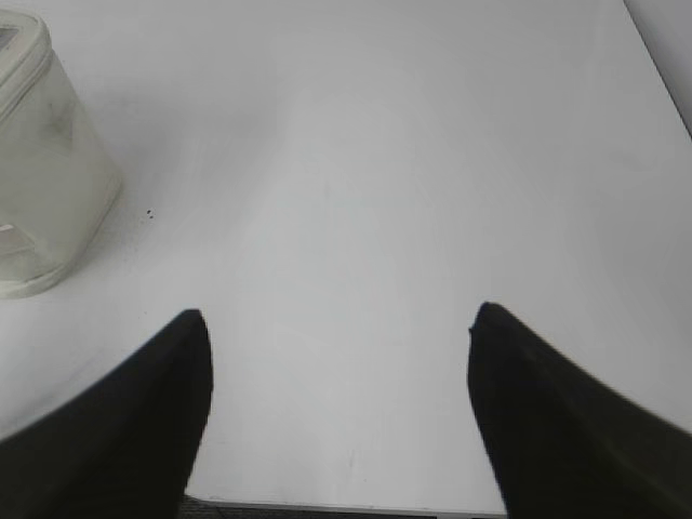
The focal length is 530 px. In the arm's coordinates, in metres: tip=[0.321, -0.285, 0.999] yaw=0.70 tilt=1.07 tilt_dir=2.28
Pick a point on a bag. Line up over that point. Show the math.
Bag: pixel (49, 184)
Going straight down, the gripper lands: below the picture
Offset right in the picture: about -0.192 m
Offset up in the picture: about 0.192 m
Picture right, in the arm's axes = (cos(yaw), sin(yaw)) = (cos(0.70), sin(0.70)) = (0.765, 0.644)
Picture up, in the arm's axes = (-sin(yaw), cos(yaw)) = (-0.644, 0.765)
Move = offset right * picture right + offset up * picture up = -0.192 * (0.765, 0.644) + 0.192 * (-0.644, 0.765) = (-0.271, 0.023) m
Target = tip + move = (0.321, -0.285) + (-0.271, 0.023) = (0.050, -0.262) m
Length of the move = sqrt((-0.271)^2 + 0.023^2) = 0.272 m
Lined up to begin with (within 0.02 m)? 0.272 >= 0.02, so no
